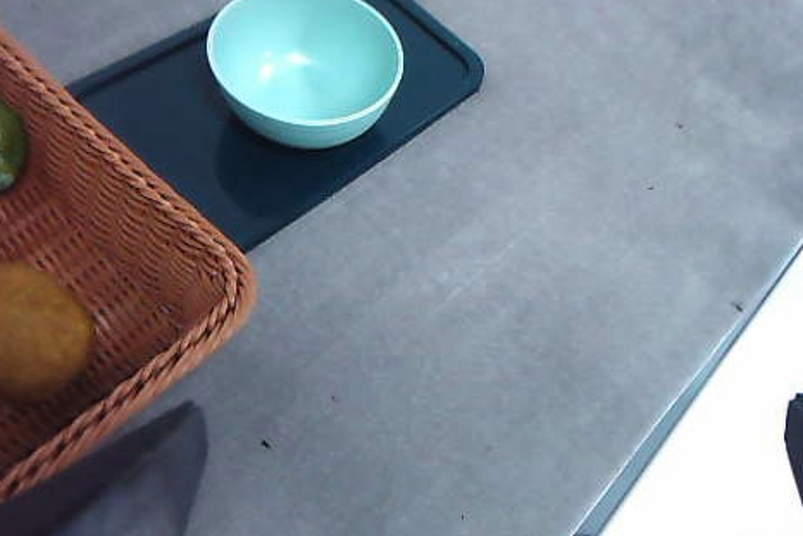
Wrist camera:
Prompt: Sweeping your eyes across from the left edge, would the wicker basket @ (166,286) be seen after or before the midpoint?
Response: before

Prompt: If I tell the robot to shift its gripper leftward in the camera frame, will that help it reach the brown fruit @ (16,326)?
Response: yes

